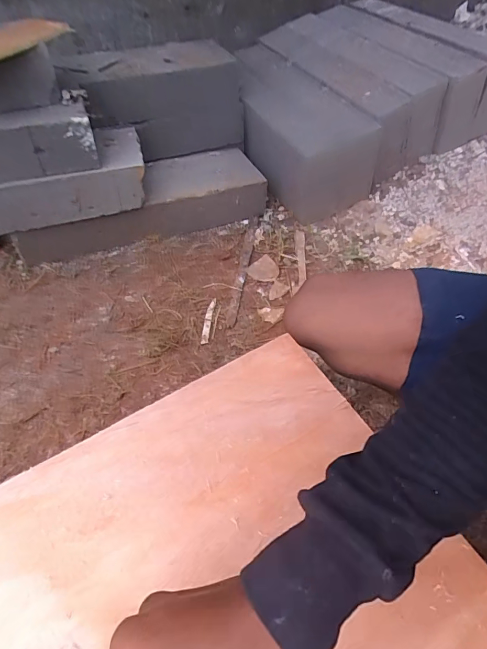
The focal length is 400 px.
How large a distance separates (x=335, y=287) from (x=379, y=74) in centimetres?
71.1

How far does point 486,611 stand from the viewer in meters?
0.33

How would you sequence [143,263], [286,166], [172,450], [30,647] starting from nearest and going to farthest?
[30,647]
[172,450]
[143,263]
[286,166]

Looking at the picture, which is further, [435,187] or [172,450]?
[435,187]

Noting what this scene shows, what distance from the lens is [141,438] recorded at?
0.43m

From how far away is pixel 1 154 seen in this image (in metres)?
0.73

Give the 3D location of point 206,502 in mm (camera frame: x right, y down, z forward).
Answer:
(-36, 170, 386)

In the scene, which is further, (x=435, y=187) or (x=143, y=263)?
(x=435, y=187)

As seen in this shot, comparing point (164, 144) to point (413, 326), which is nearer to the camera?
point (413, 326)

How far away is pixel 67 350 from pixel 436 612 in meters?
0.68

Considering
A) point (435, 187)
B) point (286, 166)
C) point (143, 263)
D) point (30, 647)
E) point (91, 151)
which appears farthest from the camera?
point (286, 166)

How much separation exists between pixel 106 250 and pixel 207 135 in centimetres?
41.2

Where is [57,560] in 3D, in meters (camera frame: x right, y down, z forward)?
(-0.164, 0.208, 0.357)

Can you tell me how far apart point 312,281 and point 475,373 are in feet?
1.02

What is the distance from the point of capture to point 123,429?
434 millimetres

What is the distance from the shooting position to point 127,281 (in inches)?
34.22

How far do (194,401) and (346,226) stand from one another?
71.1 cm

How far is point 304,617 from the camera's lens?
198 millimetres

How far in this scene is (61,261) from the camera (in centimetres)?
90.2

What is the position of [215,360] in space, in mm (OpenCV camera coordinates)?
(-53, 68, 760)

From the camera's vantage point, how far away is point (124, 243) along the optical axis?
93.8 cm

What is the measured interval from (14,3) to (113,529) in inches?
48.56

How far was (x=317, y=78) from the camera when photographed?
992 millimetres
